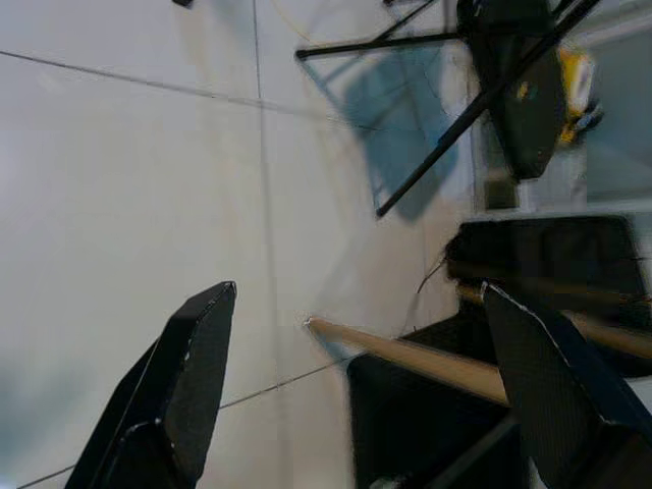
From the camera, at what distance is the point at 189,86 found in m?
0.81

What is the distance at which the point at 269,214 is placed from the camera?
92.4 centimetres

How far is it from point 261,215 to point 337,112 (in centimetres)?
38.9

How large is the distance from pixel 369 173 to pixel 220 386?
1106mm

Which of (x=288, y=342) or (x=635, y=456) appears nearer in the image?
(x=635, y=456)

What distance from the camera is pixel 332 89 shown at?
1092 mm

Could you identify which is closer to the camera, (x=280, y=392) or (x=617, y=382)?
(x=617, y=382)

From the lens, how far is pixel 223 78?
2.768 feet

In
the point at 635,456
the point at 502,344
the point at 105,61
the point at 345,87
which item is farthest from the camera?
the point at 345,87

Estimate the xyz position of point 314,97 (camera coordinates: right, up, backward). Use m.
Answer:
(-0.023, 0.363, -1.047)

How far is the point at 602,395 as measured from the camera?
0.07m

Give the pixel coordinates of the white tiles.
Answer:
(131, 183)

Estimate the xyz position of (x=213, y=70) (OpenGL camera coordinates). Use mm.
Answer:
(-222, 342, -832)

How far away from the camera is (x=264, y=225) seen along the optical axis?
912mm

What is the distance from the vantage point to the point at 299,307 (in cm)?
97.0

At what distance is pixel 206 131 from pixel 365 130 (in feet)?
1.67

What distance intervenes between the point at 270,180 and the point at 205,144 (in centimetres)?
17.1

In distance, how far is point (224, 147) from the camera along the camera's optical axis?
33.29 inches
